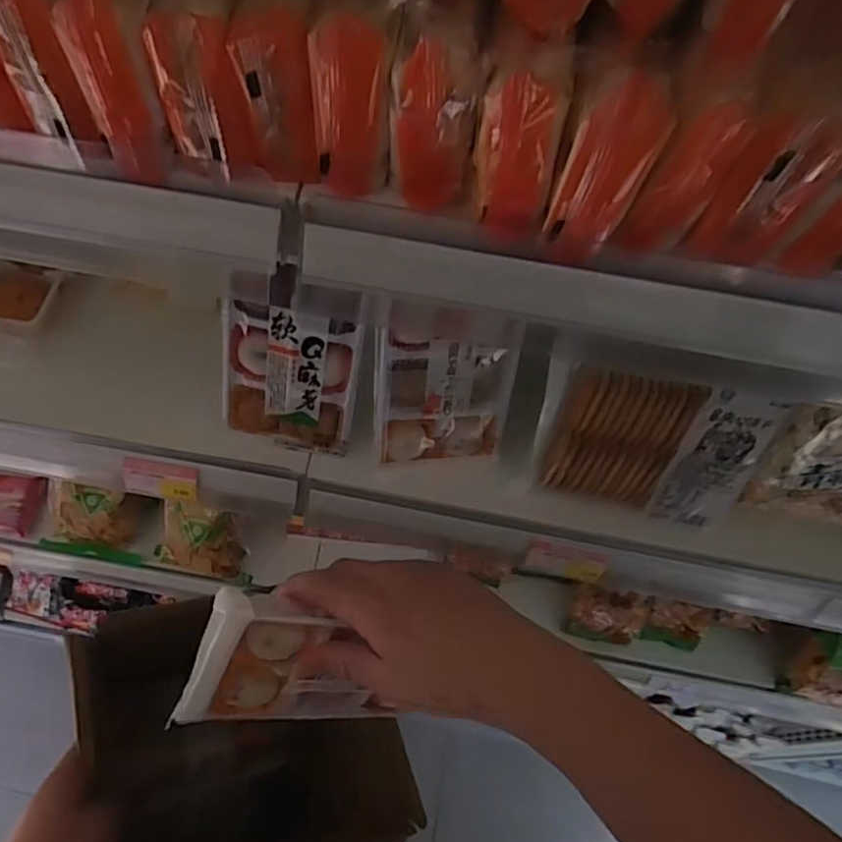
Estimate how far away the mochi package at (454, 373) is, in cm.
55.0
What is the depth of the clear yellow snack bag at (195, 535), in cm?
93.1
